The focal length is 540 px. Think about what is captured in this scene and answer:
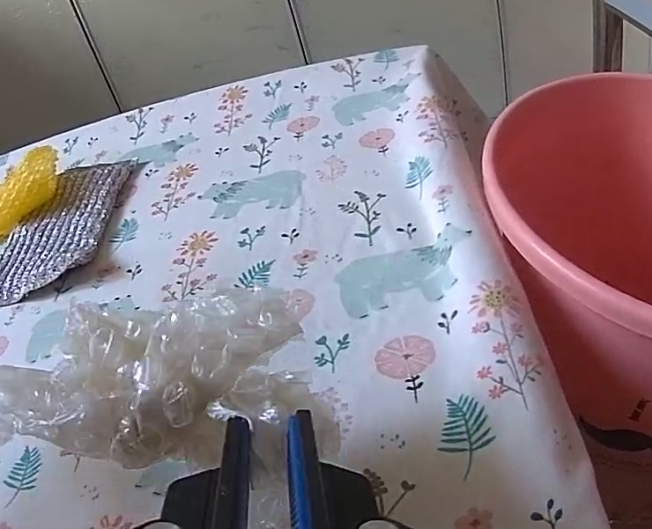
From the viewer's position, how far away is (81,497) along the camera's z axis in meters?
0.182

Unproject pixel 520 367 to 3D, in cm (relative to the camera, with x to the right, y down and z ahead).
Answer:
(6.9, 3.5, 18.0)

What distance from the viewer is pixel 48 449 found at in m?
0.203

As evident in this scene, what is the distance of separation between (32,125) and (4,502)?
1.073 meters

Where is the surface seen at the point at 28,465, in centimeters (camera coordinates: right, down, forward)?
(-12.7, 8.7, 19.8)

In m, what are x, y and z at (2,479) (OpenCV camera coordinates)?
(-0.140, 0.094, 0.193)

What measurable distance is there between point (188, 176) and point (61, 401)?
241 millimetres

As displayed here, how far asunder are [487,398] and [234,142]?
260 millimetres

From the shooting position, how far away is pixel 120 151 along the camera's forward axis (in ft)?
1.312

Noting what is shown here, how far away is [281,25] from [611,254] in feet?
2.573

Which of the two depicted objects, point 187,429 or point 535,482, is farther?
point 535,482

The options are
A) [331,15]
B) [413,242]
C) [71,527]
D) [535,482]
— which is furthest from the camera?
[331,15]

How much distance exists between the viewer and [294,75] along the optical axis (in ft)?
1.329

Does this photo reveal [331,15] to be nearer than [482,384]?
No

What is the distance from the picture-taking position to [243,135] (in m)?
0.371

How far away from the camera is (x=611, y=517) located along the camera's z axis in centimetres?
32.6

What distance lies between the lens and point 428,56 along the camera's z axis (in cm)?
38.2

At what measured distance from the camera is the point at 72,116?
1.036 metres

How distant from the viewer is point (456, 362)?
19.4 centimetres

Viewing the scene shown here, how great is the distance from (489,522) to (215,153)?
29.5 cm

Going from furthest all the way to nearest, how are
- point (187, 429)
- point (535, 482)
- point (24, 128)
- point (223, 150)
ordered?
1. point (24, 128)
2. point (223, 150)
3. point (535, 482)
4. point (187, 429)

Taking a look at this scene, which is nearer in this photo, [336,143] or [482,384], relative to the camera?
[482,384]

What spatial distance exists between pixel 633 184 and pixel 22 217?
43.9 centimetres
